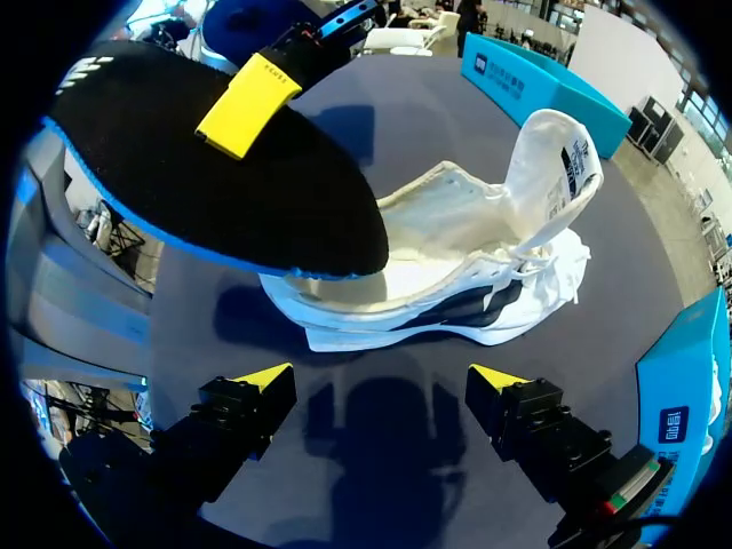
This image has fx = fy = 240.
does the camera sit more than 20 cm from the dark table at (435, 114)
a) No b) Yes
b)
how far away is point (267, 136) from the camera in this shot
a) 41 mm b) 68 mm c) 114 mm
b)
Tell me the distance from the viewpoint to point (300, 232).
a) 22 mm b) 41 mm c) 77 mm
c)
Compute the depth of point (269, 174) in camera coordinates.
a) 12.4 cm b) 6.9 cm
b)
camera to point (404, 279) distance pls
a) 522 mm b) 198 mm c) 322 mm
b)
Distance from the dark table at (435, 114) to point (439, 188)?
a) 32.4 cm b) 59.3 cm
a)
